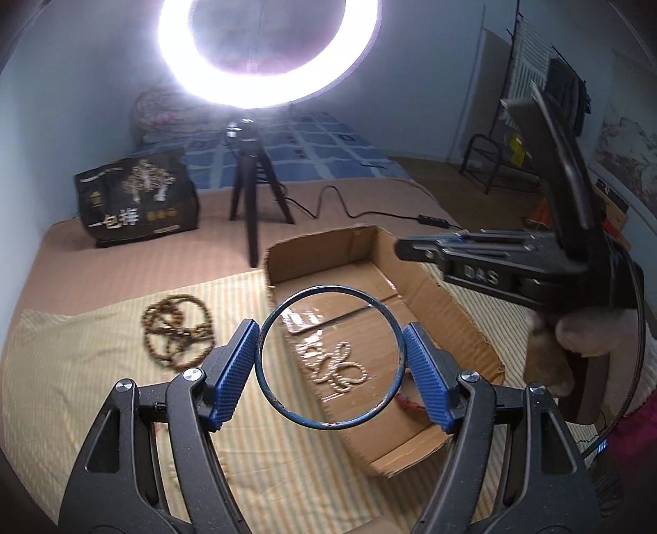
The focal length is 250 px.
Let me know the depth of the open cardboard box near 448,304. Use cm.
Estimated at 26.4 cm.
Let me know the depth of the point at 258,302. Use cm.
Estimated at 30.5 cm.
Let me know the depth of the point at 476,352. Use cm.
Estimated at 22.8 cm.
